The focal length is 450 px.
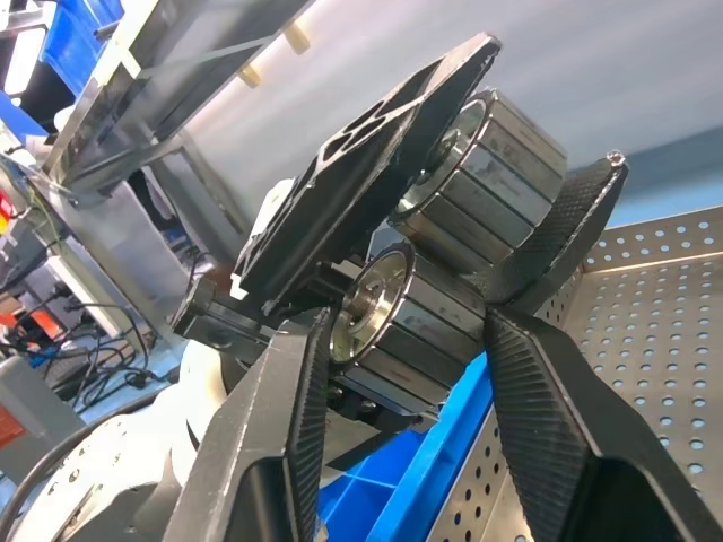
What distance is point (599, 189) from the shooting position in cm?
9.1

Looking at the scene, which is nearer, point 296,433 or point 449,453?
point 296,433

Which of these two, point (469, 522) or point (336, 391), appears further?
point (469, 522)

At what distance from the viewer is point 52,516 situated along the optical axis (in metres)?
0.172

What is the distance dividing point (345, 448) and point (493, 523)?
17.9 centimetres

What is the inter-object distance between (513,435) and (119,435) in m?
0.169

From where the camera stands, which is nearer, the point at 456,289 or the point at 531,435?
the point at 531,435

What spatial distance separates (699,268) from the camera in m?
0.333

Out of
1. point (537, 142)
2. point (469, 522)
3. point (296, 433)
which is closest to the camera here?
point (296, 433)

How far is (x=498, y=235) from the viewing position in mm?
86

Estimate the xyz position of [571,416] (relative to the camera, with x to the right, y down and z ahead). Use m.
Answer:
(0.030, 0.020, 0.062)

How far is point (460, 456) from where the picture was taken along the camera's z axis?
0.828ft

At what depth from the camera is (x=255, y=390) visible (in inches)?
2.69

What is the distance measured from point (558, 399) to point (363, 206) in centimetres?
4.8

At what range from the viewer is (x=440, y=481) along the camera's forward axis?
0.784 ft

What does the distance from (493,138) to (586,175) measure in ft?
0.094

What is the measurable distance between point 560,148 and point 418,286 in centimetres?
3.8

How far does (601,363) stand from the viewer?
31.3 centimetres

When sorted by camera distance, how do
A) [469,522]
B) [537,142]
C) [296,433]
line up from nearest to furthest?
1. [296,433]
2. [537,142]
3. [469,522]

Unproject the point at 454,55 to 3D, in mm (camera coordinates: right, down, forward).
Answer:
(18, -39, 80)

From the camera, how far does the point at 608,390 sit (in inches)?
2.61

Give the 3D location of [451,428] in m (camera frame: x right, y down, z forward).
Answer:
(0.055, 0.089, 0.254)

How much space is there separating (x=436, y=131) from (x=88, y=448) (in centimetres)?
19.5
